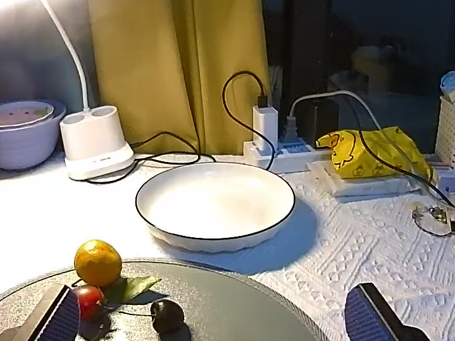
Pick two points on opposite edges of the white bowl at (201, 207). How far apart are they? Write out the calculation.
True size ≈ 17.5 cm
Edge pixels: (138, 212), (294, 202)
Size in the image = √((294 - 138)² + (212 - 202)²) = 156 px
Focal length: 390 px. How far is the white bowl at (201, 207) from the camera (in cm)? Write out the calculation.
Depth = focal length × true size / size in the image = 390 × 17.5 / 156 = 43.8 cm
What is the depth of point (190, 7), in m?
0.514
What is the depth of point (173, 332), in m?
0.288
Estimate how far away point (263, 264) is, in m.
0.373
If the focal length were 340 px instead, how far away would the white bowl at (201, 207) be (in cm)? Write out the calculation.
Depth = focal length × true size / size in the image = 340 × 17.5 / 156 = 38.1 cm
